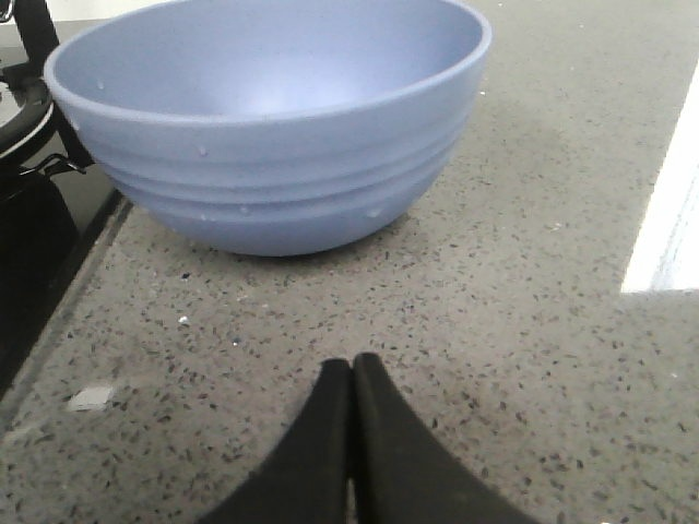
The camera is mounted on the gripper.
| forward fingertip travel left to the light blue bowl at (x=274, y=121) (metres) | 0.034 |
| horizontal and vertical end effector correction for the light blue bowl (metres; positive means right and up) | -0.019, 0.055 |
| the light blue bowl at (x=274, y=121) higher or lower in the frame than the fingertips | higher |
